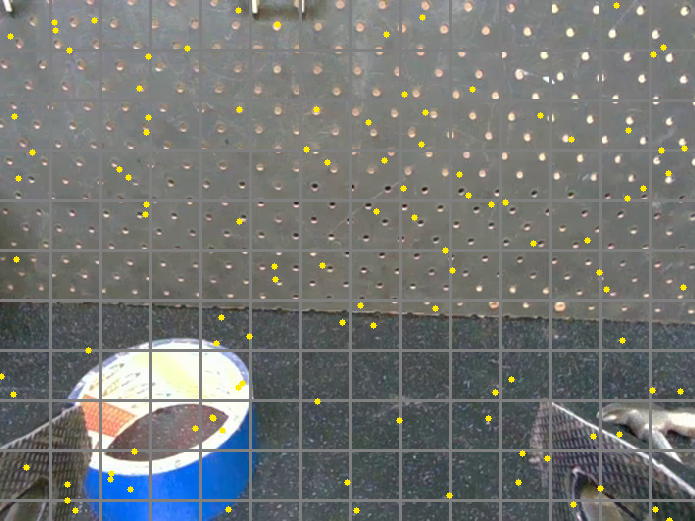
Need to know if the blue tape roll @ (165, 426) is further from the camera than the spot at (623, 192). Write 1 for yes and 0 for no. 0
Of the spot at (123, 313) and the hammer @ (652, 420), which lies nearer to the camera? the hammer @ (652, 420)
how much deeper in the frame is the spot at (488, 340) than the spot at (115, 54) 67 mm
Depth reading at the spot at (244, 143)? 321 mm
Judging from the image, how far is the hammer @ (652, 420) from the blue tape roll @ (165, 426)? 290 mm
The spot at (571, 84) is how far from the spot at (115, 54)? 293 mm
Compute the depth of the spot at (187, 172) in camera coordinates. 329 mm
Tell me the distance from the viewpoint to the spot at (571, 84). 313 mm
